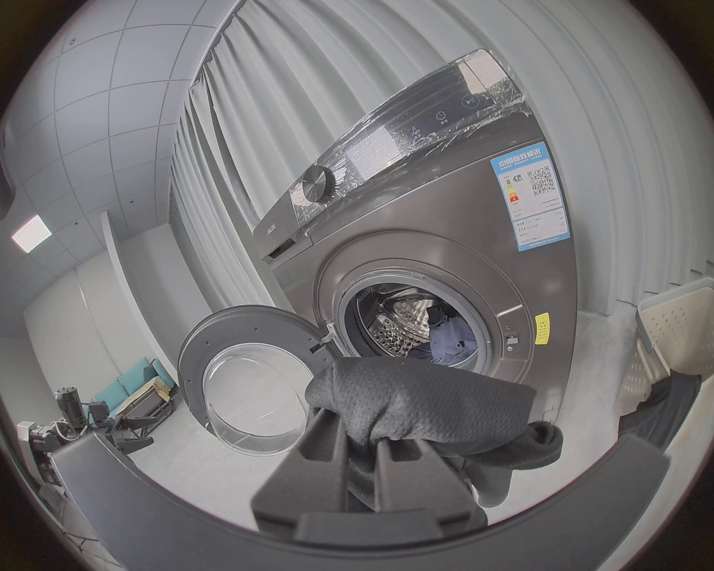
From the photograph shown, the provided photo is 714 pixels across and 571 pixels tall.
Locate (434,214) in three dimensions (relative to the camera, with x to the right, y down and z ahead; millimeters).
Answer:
(95, -88, 224)

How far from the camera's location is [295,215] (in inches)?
13.61

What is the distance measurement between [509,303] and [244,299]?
6.324 ft

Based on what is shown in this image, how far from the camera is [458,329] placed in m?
0.533

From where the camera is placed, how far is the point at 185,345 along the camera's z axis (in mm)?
357

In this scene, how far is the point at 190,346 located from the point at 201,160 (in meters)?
1.629

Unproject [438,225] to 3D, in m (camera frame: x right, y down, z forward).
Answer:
(0.102, -0.075, 0.229)

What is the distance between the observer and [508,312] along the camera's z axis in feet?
0.750

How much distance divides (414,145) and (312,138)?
0.860 metres

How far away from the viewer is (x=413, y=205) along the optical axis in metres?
0.232

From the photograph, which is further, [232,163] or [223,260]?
[223,260]

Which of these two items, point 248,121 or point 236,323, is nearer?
point 236,323

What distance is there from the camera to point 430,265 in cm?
27.0

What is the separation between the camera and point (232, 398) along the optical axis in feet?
1.281

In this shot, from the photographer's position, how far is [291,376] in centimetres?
43.4

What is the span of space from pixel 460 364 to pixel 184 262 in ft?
14.591

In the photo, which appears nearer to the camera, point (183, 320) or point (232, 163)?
point (232, 163)
